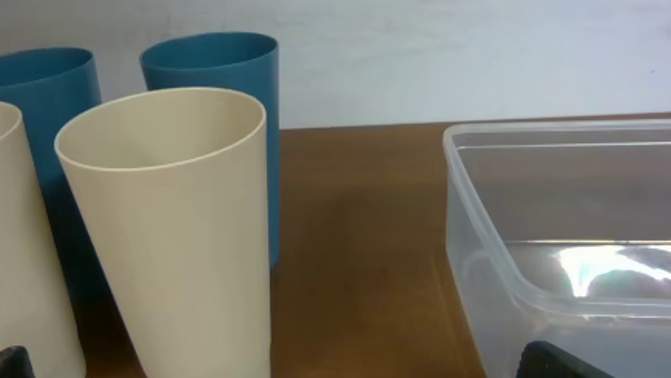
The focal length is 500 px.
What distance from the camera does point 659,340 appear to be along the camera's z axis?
22.5 centimetres

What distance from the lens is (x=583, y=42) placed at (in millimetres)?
608

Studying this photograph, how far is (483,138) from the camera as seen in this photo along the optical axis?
0.362 meters

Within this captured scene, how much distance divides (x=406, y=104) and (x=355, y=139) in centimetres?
8.4

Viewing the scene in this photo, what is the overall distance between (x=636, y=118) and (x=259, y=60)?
0.543 meters

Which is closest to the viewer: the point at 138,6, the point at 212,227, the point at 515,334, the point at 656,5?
the point at 212,227

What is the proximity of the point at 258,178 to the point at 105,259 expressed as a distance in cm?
7.3

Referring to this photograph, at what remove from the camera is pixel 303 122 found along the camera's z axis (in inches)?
24.86

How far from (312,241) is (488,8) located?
349 millimetres

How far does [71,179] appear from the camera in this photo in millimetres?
184

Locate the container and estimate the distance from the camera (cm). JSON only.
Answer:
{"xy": [628, 263], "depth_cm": 39.2}

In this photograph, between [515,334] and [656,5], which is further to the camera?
[656,5]

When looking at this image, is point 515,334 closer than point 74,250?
Yes

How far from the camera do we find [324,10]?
0.566 meters

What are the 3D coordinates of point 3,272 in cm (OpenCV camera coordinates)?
(-15.2, 3.8, 21.3)

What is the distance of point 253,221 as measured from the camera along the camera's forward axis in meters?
0.215

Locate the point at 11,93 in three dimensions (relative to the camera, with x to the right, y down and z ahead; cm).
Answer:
(-18.1, -5.4, 26.2)

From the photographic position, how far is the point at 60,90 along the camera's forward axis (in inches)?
10.83
